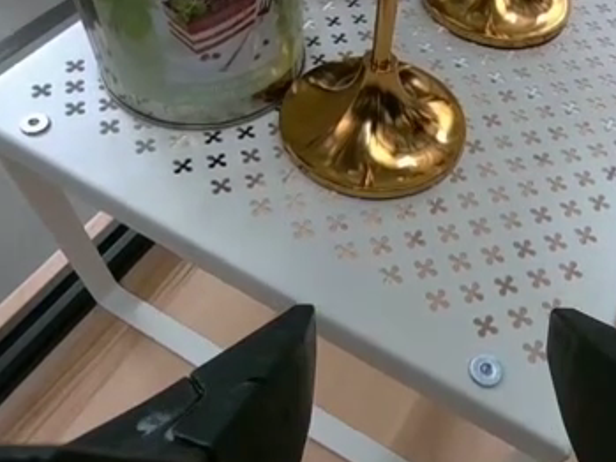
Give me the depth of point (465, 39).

0.239 m

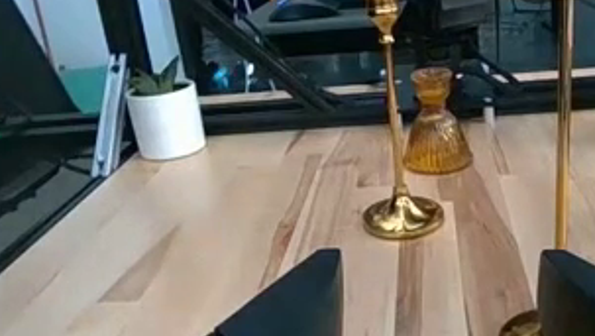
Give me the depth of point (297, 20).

1.149 m

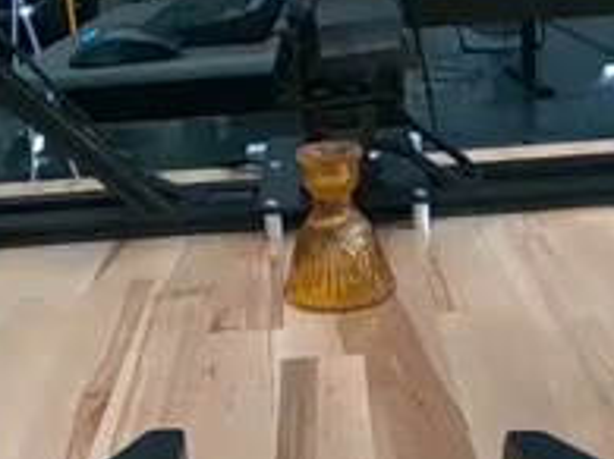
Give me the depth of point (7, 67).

0.763 m

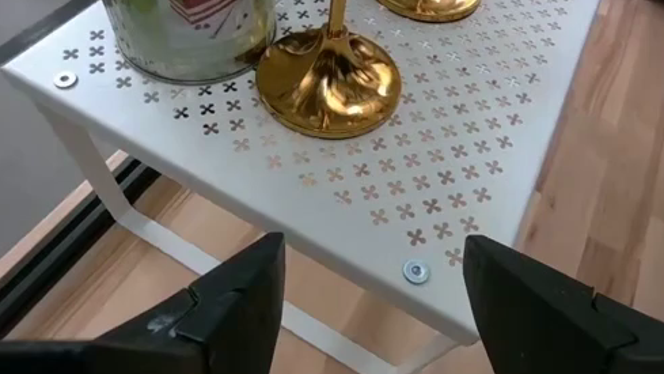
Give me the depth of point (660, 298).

0.332 m

